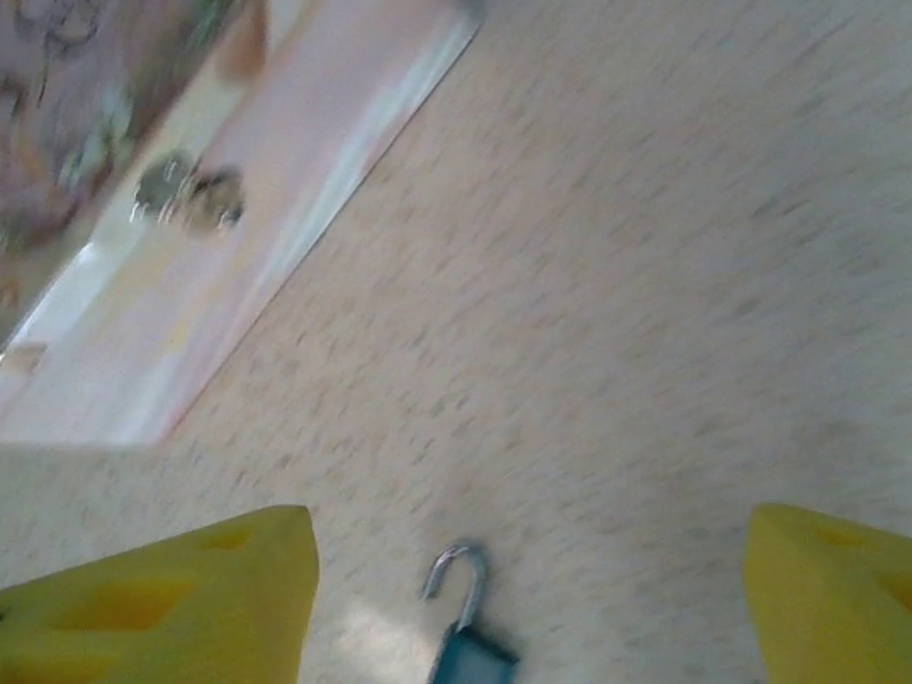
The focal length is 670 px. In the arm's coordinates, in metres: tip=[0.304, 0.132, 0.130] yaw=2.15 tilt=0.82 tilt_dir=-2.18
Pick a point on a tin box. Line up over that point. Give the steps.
Tin box: at (158, 167)
Spot straight below the gripper: (676, 510)
Gap right in the picture ~ -0.136 m
Gap up in the picture ~ 0.103 m
Picture right, in the arm's axes = (cos(yaw), sin(yaw)) = (cos(2.15), sin(2.15)) = (-0.547, 0.837)
Picture up, in the arm's axes = (-sin(yaw), cos(yaw)) = (-0.837, -0.547)
Move = gap right * picture right + gap up * picture up = -0.136 * (-0.547, 0.837) + 0.103 * (-0.837, -0.547) = (-0.012, -0.170) m
Goal = tip + move = (0.304, 0.132) + (-0.012, -0.170) = (0.292, -0.038) m
Distance to move = sqrt((-0.012)**2 + (-0.170)**2) = 0.170 m
Lined up already (within 0.02 m)? 0.170 >= 0.02, so no
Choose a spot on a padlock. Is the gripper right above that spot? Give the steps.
Padlock: at (469, 647)
Spot straight below the gripper: (676, 510)
Gap right in the picture ~ -0.066 m
Gap up in the picture ~ -0.041 m
Picture right, in the arm's axes = (cos(yaw), sin(yaw)) = (cos(2.15), sin(2.15)) = (-0.547, 0.837)
Picture up, in the arm's axes = (-sin(yaw), cos(yaw)) = (-0.837, -0.547)
Move = gap right * picture right + gap up * picture up = -0.066 * (-0.547, 0.837) + (-0.041) * (-0.837, -0.547) = (0.070, -0.033) m
Goal = tip + move = (0.304, 0.132) + (0.070, -0.033) = (0.374, 0.099) m
Distance to move = sqrt(0.070**2 + (-0.033)**2) = 0.077 m
Lined up (within 0.02 m)? 0.077 >= 0.02, so no
